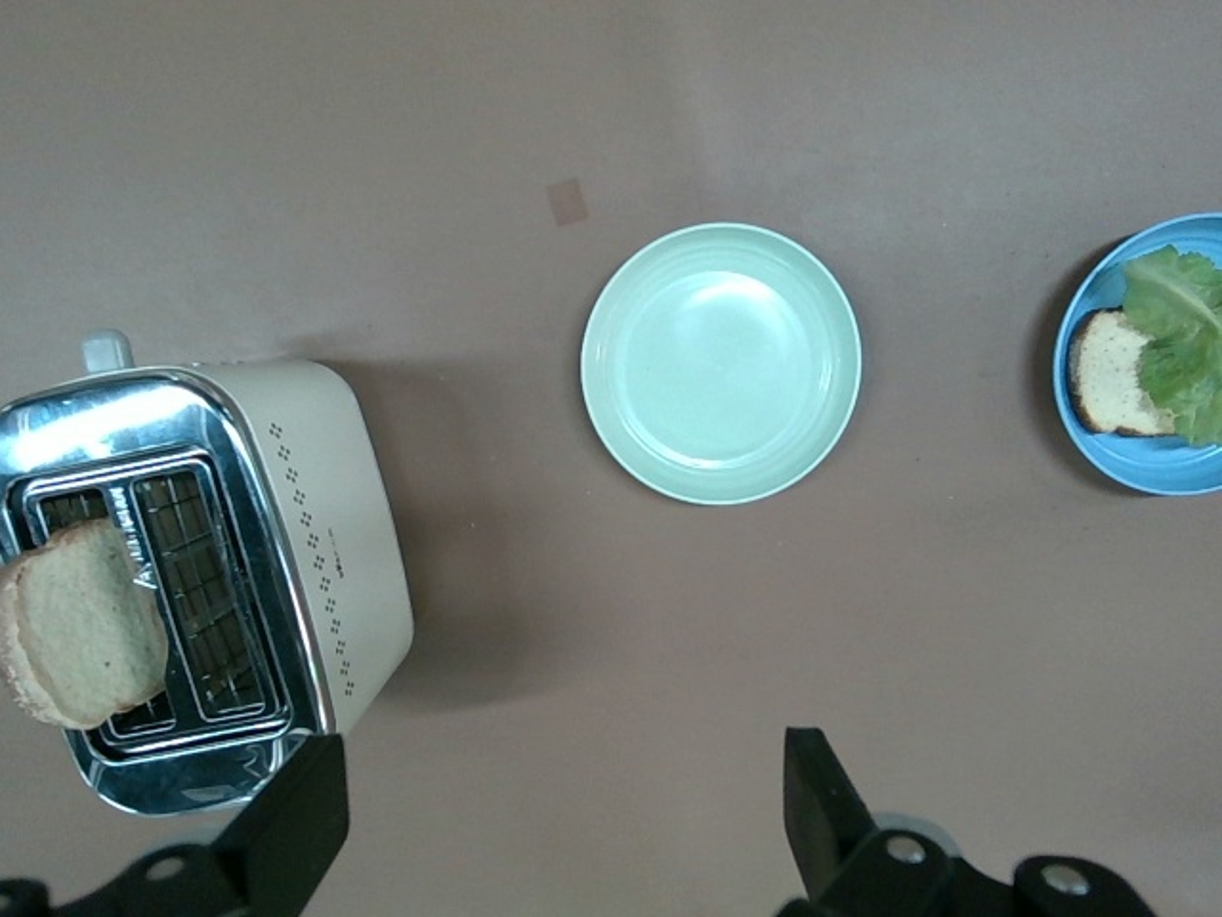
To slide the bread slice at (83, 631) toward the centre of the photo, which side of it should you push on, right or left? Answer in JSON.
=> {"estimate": "left"}
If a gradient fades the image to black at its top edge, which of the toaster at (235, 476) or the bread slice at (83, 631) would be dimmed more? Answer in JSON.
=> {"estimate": "the toaster"}
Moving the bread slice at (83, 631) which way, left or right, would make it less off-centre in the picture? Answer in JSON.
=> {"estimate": "right"}
